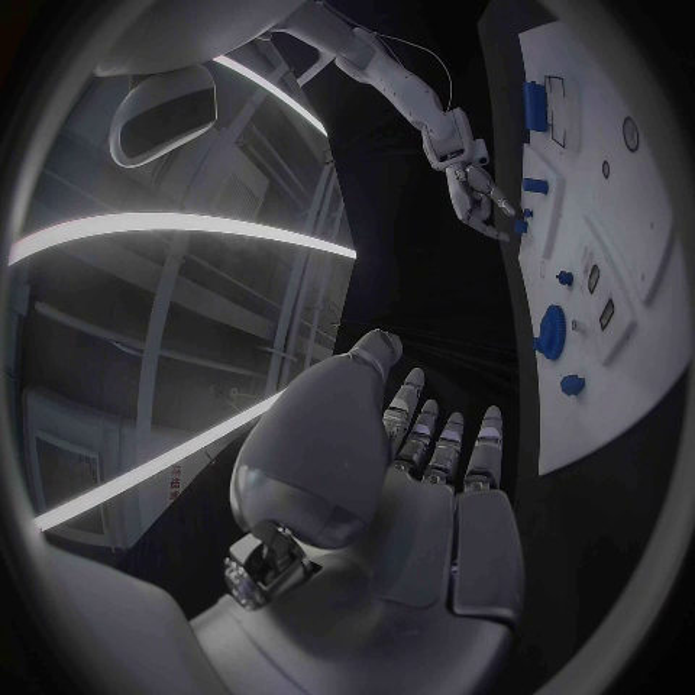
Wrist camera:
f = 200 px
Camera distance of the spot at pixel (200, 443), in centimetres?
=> It's about 122.2 centimetres away.
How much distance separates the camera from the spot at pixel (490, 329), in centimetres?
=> Estimated at 95.9 centimetres.
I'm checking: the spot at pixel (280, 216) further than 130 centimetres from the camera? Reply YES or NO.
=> YES
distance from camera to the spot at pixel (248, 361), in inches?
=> Around 96.4 inches.
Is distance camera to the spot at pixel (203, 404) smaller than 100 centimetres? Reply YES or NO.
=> NO
